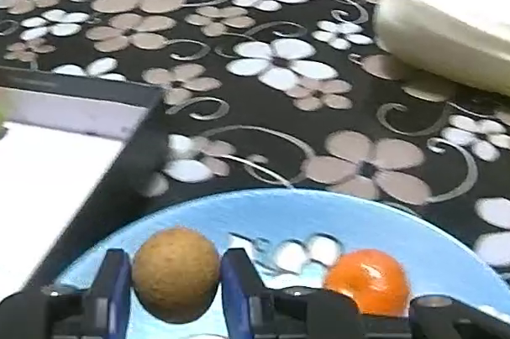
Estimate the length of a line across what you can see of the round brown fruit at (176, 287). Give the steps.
True size ~ 2.2 cm
Edge pixels: (176, 226), (176, 323)
Size in pixels = 323 - 226 = 97 px
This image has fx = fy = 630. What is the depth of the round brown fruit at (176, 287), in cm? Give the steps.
Distance from the camera = focal length * true size / size in pixels = 630 * 2.2 / 97 = 14.3 cm
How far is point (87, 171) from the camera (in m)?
0.37
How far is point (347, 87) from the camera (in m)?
0.42
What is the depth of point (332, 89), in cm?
42.0
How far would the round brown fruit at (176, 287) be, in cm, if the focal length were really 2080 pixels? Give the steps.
Distance from the camera = focal length * true size / size in pixels = 2080 * 2.2 / 97 = 47.2 cm
